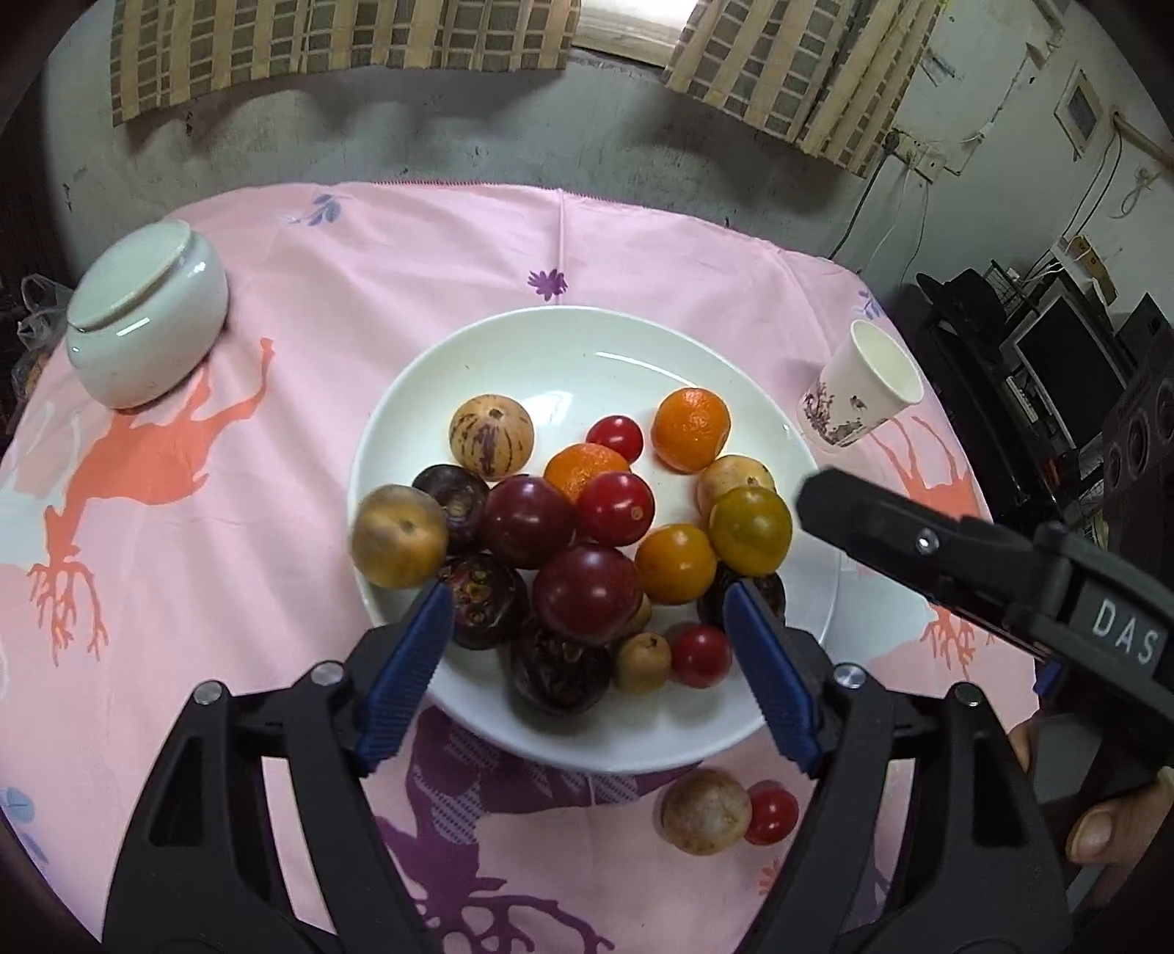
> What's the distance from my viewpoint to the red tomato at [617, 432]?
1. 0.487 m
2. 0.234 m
2
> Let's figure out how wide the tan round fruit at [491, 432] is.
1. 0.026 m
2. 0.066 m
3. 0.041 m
3
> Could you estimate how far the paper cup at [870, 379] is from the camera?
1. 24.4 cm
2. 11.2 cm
1
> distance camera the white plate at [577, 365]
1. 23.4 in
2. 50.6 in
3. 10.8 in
3
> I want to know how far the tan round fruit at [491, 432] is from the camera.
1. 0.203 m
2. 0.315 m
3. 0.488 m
1
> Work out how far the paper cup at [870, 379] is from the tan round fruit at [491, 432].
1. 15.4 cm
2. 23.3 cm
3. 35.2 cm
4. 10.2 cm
2
